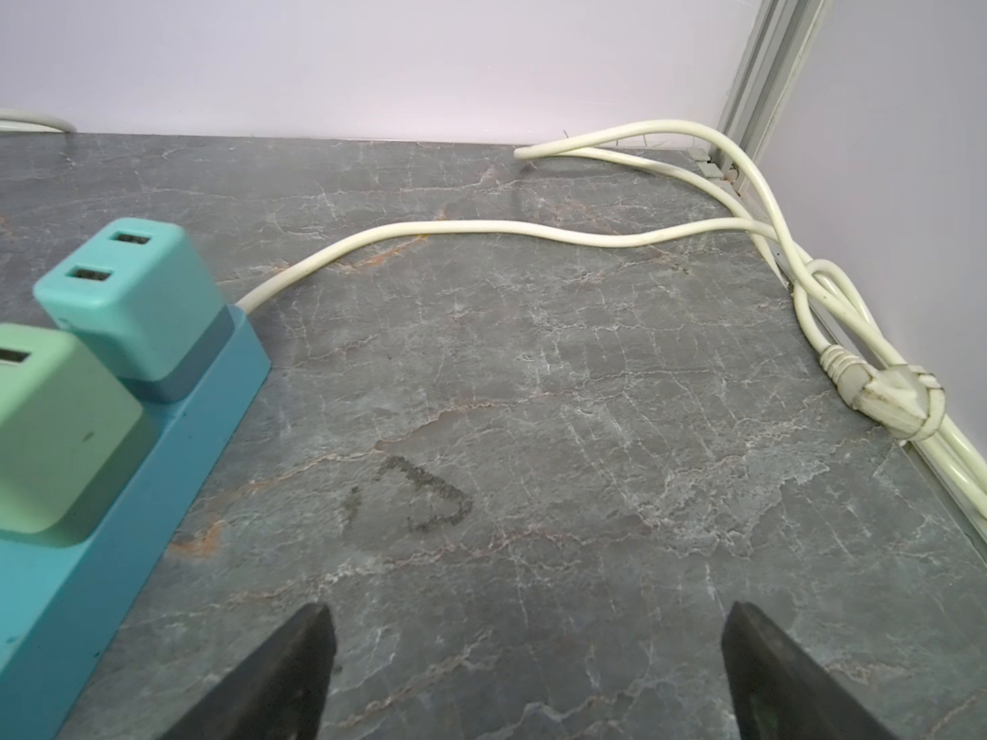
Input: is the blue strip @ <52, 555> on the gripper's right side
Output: no
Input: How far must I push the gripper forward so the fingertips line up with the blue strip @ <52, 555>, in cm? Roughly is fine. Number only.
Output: 3
